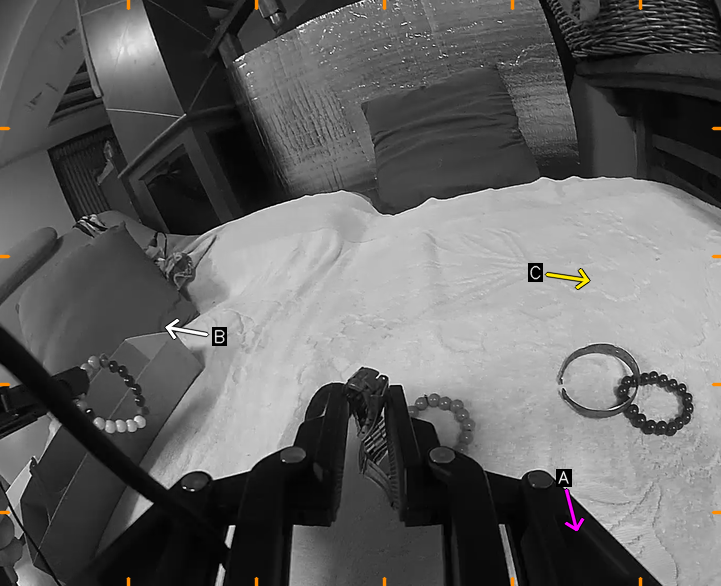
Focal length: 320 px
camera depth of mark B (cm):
55.2
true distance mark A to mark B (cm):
66.6
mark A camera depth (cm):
4.1
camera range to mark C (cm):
25.9
